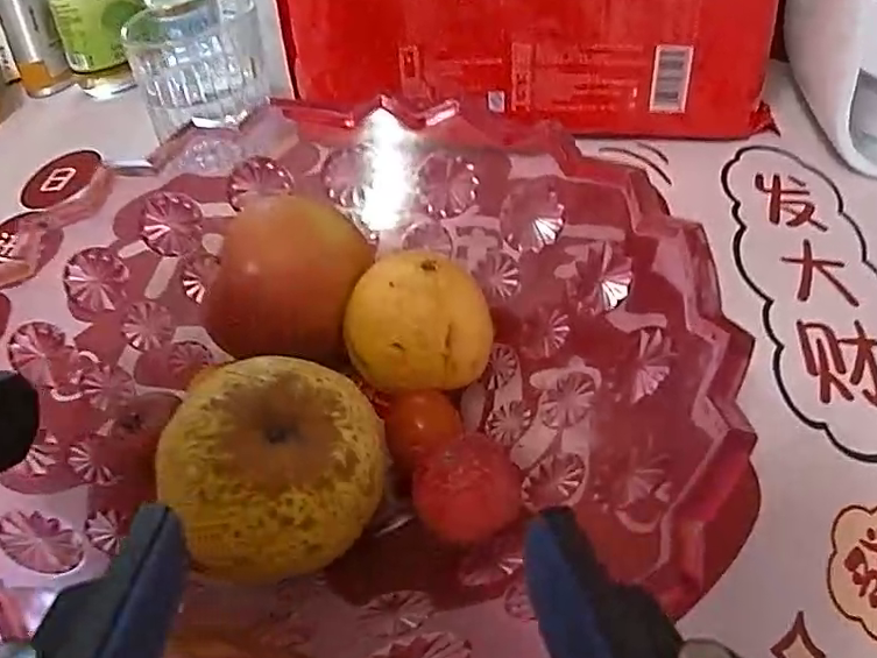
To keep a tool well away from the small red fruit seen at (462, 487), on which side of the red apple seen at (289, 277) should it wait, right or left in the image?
Left.
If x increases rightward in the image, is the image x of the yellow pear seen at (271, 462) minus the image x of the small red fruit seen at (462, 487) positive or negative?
Negative.
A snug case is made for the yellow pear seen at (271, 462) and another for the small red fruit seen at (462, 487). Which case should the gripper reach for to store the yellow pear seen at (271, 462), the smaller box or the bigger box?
The bigger box.
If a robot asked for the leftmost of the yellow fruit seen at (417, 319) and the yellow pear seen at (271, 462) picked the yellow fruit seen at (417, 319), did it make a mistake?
Yes.
